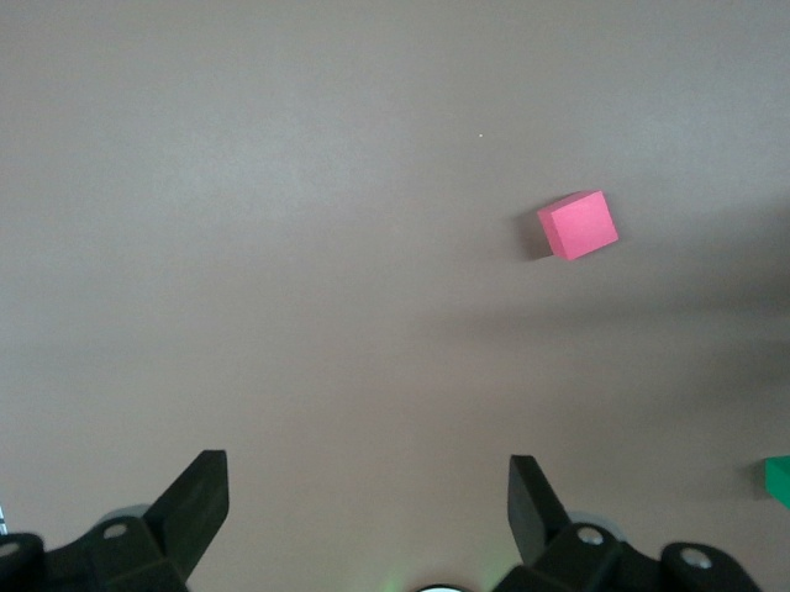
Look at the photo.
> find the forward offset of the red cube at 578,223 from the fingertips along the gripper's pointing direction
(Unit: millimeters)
375 mm or so.
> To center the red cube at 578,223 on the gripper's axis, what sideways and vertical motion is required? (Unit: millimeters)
You'd move 208 mm right and 116 mm up.
